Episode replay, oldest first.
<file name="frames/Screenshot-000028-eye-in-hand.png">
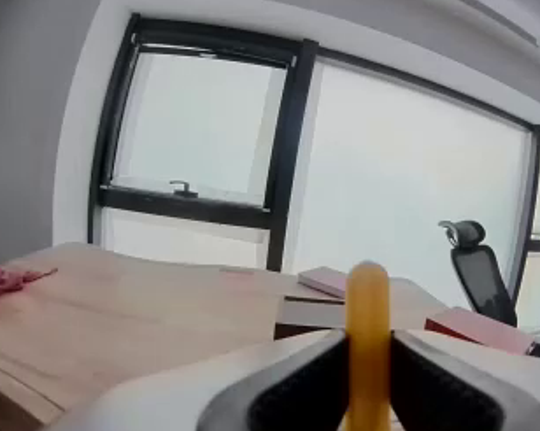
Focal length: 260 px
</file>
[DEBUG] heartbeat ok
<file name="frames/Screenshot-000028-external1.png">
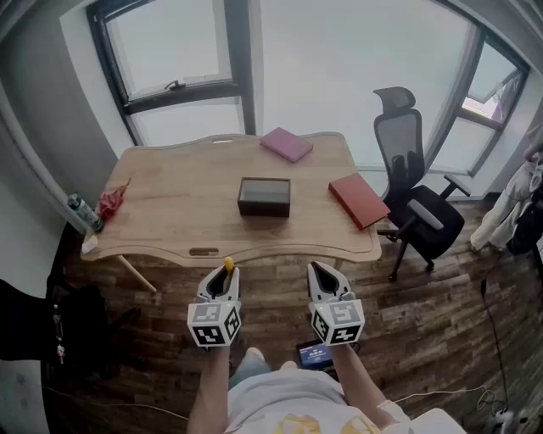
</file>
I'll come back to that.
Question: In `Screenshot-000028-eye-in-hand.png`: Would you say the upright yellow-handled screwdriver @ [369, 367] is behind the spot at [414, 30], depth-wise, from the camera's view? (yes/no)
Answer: no

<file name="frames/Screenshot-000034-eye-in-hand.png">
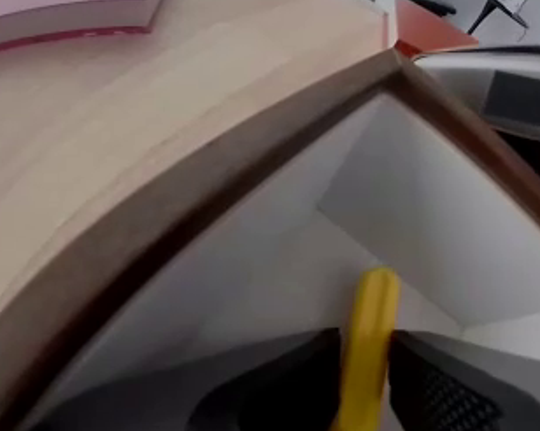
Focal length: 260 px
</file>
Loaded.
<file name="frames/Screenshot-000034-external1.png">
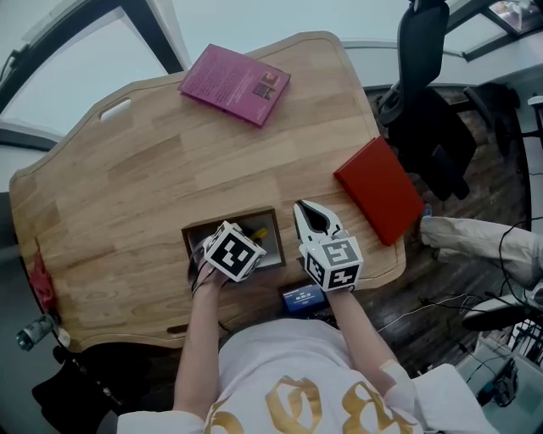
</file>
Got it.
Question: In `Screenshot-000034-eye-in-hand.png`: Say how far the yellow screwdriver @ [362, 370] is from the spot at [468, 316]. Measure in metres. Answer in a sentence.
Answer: Measured in 3D, the distance from the yellow screwdriver @ [362, 370] to the spot at [468, 316] is 0.07 m.

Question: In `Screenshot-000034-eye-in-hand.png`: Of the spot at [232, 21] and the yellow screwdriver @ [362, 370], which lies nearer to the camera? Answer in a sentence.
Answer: Comparing the spot at [232, 21] and the yellow screwdriver @ [362, 370], the smaller distance from the camera belongs to the yellow screwdriver @ [362, 370].

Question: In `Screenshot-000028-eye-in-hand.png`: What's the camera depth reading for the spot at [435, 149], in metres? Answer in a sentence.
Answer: From the lens, the spot at [435, 149] is about 1.30 m away.

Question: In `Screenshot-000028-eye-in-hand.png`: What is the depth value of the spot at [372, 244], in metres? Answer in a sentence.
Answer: Looking through the camera, the spot at [372, 244] is about 1.38 m away.

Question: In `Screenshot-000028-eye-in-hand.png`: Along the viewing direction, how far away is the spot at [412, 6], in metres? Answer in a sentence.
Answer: From the lens, the spot at [412, 6] is about 0.88 m away.

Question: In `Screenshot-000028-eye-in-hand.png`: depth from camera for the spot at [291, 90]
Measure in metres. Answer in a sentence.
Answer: Along the camera's viewing axis, the spot at [291, 90] is 1.20 m out.

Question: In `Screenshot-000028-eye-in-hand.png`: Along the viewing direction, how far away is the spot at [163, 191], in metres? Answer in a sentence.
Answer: The spot at [163, 191] lies at roughly 1.35 m from the camera.

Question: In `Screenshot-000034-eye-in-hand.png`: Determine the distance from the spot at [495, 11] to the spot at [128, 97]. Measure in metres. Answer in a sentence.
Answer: Between the spot at [495, 11] and the spot at [128, 97], the distance is 2.62 m.

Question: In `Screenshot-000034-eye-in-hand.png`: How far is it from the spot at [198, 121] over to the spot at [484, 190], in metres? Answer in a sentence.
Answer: The 3D distance between the spot at [198, 121] and the spot at [484, 190] comes to 0.16 m.

